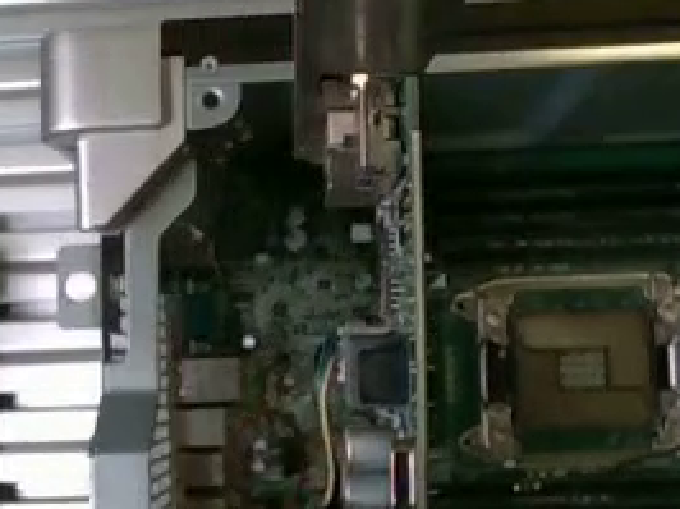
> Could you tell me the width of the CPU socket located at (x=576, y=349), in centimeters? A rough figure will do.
8
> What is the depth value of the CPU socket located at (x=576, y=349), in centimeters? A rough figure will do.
41
